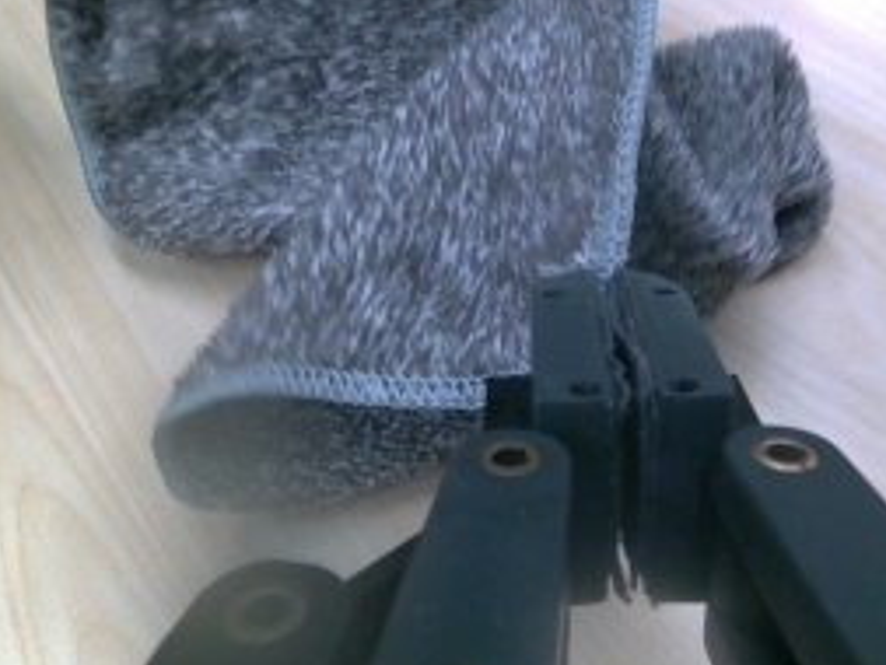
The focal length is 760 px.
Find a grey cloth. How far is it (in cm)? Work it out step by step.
Pixel: (288, 19)
Edges: (115, 228), (790, 54)
Apparent size = sqrt((790 - 115)^2 + (228 - 54)^2) = 697 px
Real size ≈ 18.3 cm
Depth = focal length * real size / apparent size = 760 * 18.3 / 697 = 20.0 cm
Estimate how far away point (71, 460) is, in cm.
18.7
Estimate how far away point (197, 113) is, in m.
0.21
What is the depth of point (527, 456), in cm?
7.1
